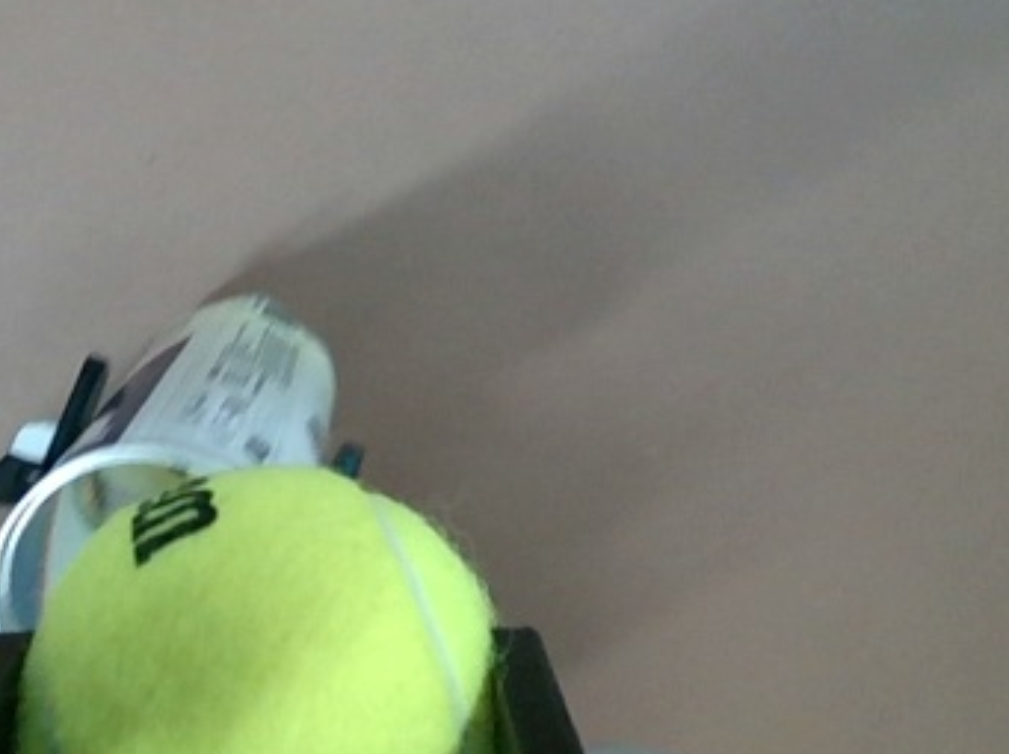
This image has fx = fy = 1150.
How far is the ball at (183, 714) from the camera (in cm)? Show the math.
Actual size: about 5.6 cm
Edge pixels: (19, 714), (486, 714)
Size in the image = 486 - 19 = 467 px
Depth = focal length * actual size / size in the image = 1150 * 5.6 / 467 = 13.8 cm
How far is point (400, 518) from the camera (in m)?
0.154
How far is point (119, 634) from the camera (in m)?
0.132
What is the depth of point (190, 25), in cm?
44.5
